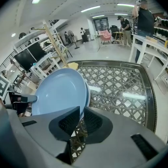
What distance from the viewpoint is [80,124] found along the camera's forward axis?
0.153 metres

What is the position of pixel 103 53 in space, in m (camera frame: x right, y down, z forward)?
(0.774, -1.209, 1.732)

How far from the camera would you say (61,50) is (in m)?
1.768

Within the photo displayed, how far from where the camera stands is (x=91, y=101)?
199 mm

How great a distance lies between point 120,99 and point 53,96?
0.855 ft

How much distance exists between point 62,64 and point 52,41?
217.5 centimetres

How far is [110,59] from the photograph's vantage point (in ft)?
4.586

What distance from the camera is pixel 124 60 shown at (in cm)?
119.4

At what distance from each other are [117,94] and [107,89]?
0.048 meters

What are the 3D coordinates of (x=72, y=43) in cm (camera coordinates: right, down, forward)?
(-116.9, -415.7, 414.9)

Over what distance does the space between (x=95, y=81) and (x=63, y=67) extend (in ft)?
0.956

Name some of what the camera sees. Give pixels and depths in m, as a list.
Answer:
- held plate (59,93): 0.171 m

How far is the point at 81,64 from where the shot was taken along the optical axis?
0.380 m

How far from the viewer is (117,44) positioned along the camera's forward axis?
2102 millimetres

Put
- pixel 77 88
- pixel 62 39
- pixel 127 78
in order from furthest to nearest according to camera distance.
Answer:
pixel 62 39, pixel 127 78, pixel 77 88

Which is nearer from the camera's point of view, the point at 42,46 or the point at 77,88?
the point at 77,88

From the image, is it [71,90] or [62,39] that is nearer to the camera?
[71,90]

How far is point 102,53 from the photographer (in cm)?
172.3
